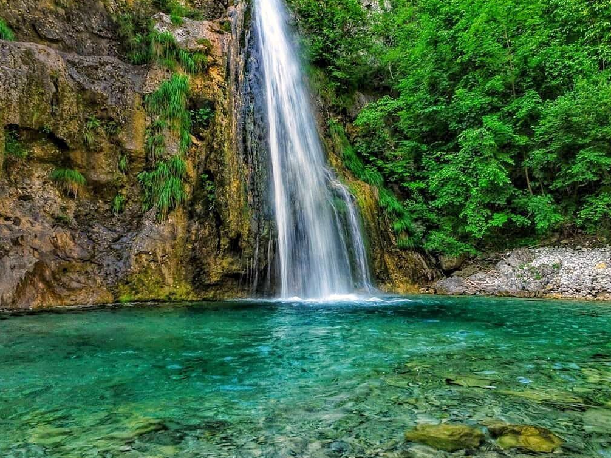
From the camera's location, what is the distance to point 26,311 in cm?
557

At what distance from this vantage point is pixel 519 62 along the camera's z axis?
426 inches

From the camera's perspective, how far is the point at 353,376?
104 inches

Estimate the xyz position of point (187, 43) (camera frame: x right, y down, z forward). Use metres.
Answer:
(-2.83, -4.45, 8.75)

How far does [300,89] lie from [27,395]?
10884mm

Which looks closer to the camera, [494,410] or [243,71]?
[494,410]

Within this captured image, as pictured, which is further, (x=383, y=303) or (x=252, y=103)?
(x=252, y=103)

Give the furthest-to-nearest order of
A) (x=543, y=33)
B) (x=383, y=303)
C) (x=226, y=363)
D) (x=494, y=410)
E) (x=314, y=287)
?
1. (x=543, y=33)
2. (x=314, y=287)
3. (x=383, y=303)
4. (x=226, y=363)
5. (x=494, y=410)

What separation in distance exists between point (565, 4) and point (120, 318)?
1496 cm

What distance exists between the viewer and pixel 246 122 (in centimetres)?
877

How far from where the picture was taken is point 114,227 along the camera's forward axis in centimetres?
733

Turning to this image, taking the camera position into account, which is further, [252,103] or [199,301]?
[252,103]

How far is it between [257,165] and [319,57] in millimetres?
6716

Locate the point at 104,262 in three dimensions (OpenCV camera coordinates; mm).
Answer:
(-3733, 628, 6838)

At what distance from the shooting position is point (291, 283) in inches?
328

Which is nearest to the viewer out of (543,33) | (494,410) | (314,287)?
(494,410)

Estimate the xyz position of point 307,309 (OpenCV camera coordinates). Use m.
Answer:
(0.03, 1.35, 6.16)

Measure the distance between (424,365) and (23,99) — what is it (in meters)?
7.74

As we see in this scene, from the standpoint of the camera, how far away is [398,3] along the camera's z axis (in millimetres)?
15939

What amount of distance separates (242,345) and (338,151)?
30.2 feet

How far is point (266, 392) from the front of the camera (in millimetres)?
2353

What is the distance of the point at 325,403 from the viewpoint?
2.15 m

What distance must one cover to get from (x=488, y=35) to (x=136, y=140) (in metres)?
10.4
